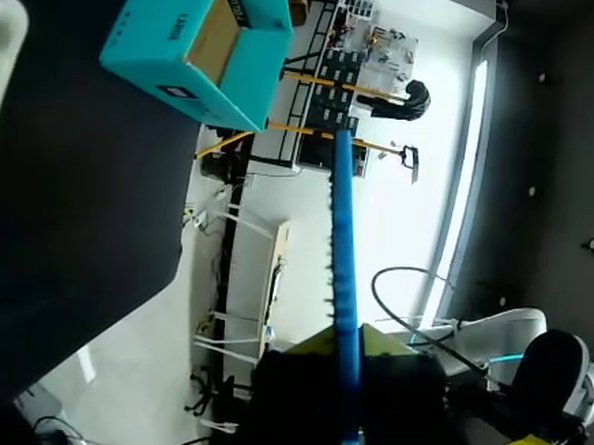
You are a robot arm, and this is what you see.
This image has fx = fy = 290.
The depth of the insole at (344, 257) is 8 centimeters.
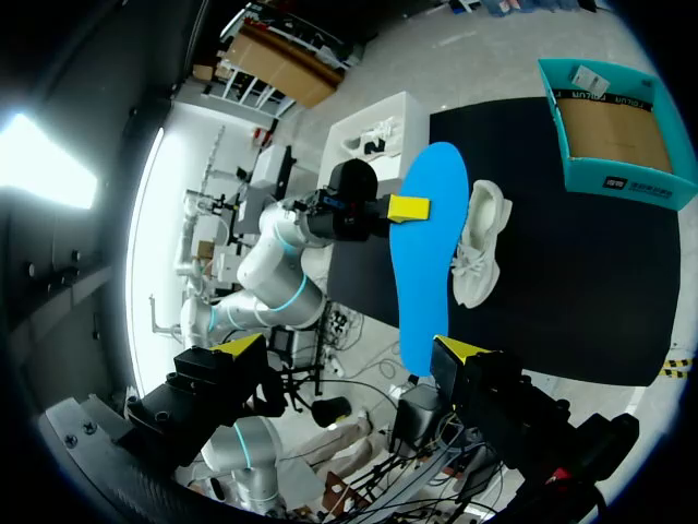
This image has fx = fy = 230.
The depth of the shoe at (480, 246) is 44 centimeters.
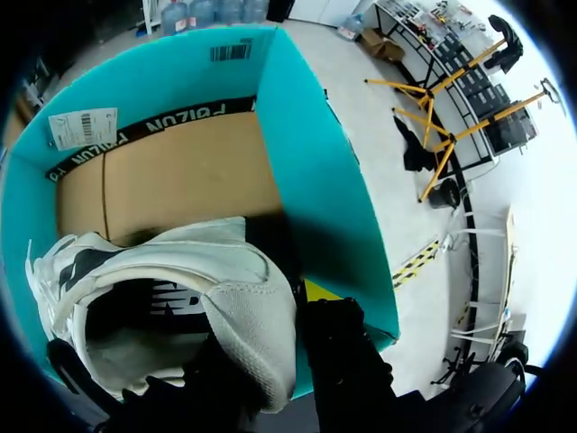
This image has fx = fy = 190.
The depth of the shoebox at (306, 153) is 15 centimeters.
